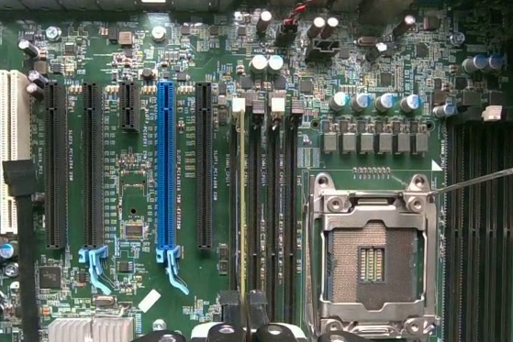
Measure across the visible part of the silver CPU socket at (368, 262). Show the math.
Real span ≈ 7.2 cm
Edges: (311, 263), (435, 261)
Span in the image = √((435 − 311)² + (263 − 261)²) = 124 px
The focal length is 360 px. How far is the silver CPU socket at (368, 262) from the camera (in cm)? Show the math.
Distance from the camera = focal length × real span / span in the image = 360 × 7.2 / 124 = 20.9 cm
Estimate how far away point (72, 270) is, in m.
0.203
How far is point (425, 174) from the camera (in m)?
0.207
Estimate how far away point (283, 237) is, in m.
0.203
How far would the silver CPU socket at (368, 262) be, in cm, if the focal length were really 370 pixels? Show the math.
Distance from the camera = focal length × real span / span in the image = 370 × 7.2 / 124 = 21.5 cm
